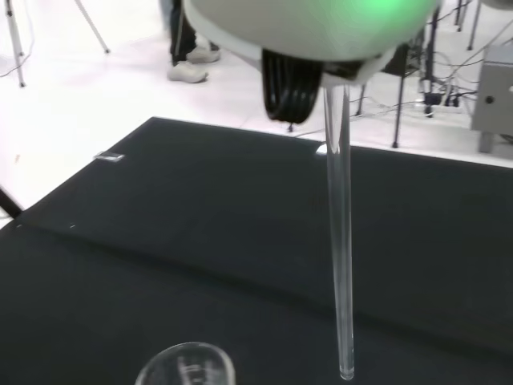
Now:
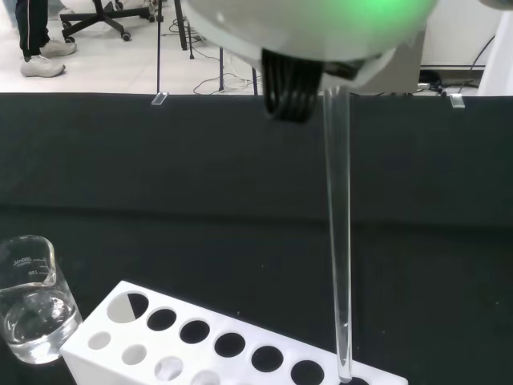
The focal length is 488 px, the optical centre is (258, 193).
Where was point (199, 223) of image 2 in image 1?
[380, 329]
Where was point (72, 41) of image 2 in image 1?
[217, 49]
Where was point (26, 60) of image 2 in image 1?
[174, 65]
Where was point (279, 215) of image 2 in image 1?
[486, 340]
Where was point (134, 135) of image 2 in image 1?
[299, 190]
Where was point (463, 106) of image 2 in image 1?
out of view
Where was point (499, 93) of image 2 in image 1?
out of view
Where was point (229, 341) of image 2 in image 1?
out of view
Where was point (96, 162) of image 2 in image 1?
[259, 219]
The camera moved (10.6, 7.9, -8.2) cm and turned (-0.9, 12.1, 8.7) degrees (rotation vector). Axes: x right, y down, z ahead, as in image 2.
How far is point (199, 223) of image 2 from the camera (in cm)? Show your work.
In image 1: (380, 329)
Lens distortion: small
Without the rotation = (380, 329) rotated by (0.9, -12.1, -8.7) degrees = (292, 305)
Parallax in x = 292 − 199 = 93 px
Pixels from centre = 292 − 258 = 34 px
Depth = (focal length × move right − pixels from centre × move ahead) / parallax = (488 × 10.6 − 34 × (-8.2)) / 93 = (5172.8 − (-278.8)) / 93 = 5451.6 / 93 = 58.6 cm
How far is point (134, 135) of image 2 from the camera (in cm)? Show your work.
In image 1: (299, 190)
Lens distortion: small
Without the rotation = (299, 190) rotated by (0.9, -12.1, -8.7) degrees = (194, 184)
Parallax in x = 194 − 134 = 60 px
Pixels from centre = 194 − 258 = -64 px
Depth = (focal length × move right − pixels from centre × move ahead) / parallax = (488 × 10.6 − (-64) × (-8.2)) / 60 = (5172.8 − 524.8) / 60 = 4648 / 60 = 77.5 cm
